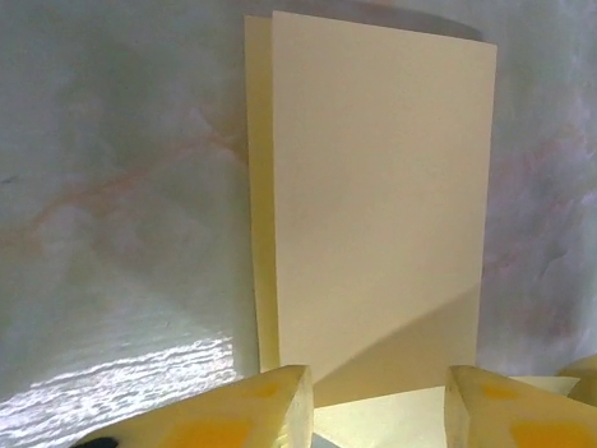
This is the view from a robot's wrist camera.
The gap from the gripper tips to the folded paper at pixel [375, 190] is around 6 centimetres.
